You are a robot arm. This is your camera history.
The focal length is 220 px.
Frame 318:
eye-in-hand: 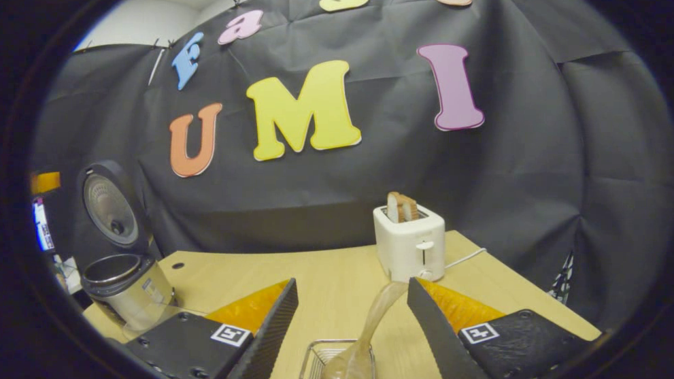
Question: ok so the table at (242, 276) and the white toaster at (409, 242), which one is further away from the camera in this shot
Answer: The table

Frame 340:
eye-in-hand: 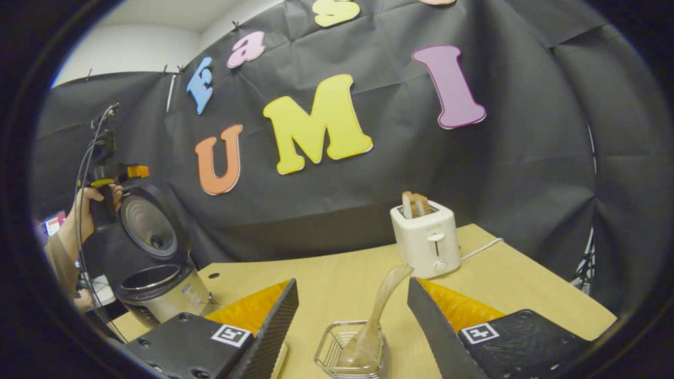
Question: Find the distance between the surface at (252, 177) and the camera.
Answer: Around 828mm

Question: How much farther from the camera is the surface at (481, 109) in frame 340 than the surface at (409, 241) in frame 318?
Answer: 136mm

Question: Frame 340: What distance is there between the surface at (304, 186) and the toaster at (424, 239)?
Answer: Around 459mm

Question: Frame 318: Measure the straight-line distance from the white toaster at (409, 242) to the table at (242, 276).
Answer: Around 468mm

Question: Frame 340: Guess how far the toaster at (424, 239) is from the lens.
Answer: Around 415mm

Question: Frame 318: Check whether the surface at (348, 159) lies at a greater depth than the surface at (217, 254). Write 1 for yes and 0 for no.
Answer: 0

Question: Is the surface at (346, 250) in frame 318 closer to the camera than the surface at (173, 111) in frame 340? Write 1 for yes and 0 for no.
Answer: 1

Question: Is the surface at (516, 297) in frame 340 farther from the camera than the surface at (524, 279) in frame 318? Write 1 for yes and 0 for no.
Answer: 0

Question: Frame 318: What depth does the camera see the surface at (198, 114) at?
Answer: Around 762mm

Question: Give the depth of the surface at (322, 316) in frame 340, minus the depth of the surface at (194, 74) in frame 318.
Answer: -379mm

